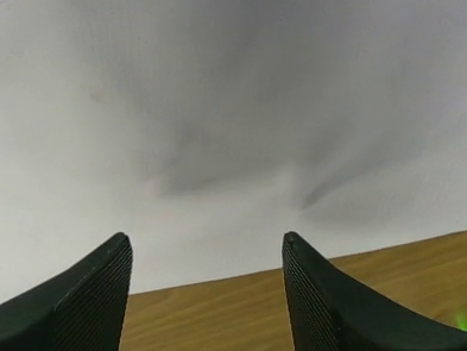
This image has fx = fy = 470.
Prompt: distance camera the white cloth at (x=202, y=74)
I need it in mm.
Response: approx. 125 mm

